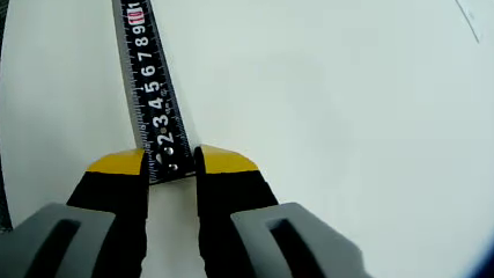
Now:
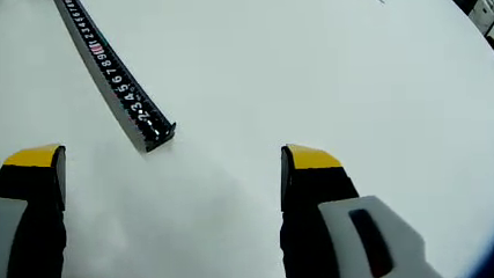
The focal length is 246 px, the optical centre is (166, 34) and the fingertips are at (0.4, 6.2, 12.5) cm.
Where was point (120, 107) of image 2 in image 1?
[132, 82]
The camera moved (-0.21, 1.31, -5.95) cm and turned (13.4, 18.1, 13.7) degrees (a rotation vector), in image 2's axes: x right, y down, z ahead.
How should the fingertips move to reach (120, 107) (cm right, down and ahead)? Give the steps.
In image 1: (132, 82)
Lens distortion: small
Without the rotation = (132, 82) rotated by (-13.4, -18.1, -13.7) degrees = (63, 173)
Disparity in y = 173 - 107 = 66 px
Pixels from centre = 173 - 34 = 139 px
Depth = (focal length × move down - pixels from centre × move ahead) / disparity = (246 × 1.31 - 139 × (-5.95)) / 66 = (322.26 - (-827.05)) / 66 = 1149.31 / 66 = 17.4 cm
Right of the camera = (x - centre x) × depth / focal length = (120 - 166) × 17.4 / 246 = -3.3 cm
Down from the camera = (y - centre y) × depth / focal length = (107 - 34) × 17.4 / 246 = 5.2 cm
Offset = (right, down, depth) - fingertips = (-3.3, 5.2, 17.4) - (0.4, 6.2, 12.5) = (-3.7, -1.0, 4.9) cm
Between the fingers? no
